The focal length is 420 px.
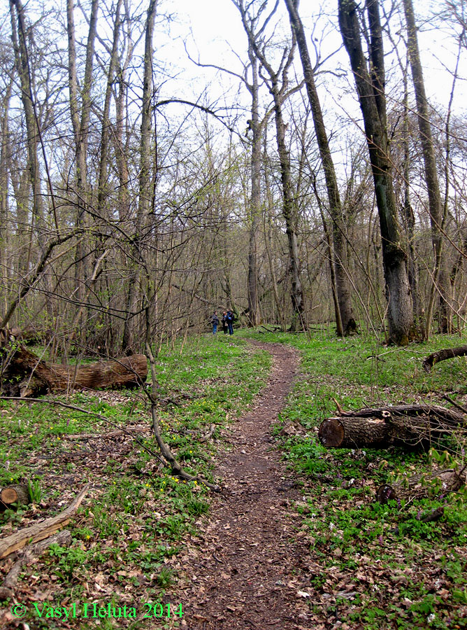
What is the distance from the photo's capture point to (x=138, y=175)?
6.64 meters

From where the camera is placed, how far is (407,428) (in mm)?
5062

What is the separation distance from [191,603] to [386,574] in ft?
5.18

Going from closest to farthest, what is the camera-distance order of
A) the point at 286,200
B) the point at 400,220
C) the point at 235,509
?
1. the point at 235,509
2. the point at 400,220
3. the point at 286,200

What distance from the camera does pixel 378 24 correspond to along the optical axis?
1130cm

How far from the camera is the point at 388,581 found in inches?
128

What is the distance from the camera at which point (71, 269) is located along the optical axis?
11961mm

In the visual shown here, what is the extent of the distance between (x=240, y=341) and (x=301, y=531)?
52.7ft

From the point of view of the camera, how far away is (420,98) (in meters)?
12.9

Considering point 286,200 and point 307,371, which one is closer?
point 307,371

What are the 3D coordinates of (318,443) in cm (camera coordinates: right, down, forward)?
(121, 183, 597)

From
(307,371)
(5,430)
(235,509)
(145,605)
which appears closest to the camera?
(145,605)

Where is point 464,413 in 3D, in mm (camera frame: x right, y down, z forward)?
(2698, 1147, 4879)

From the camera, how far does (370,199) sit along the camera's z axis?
42.1 ft

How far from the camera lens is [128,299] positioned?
1172 cm

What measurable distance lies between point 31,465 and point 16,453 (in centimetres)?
44

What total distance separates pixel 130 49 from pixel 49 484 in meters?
15.2

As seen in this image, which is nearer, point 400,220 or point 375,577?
point 375,577

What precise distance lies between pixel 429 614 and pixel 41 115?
7.62m

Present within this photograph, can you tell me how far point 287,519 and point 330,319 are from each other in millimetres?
25116

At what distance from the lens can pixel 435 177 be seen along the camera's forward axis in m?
13.1

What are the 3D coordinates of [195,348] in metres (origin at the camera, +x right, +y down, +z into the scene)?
(-1.46, 1.27, 16.02)

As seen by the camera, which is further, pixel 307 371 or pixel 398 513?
pixel 307 371
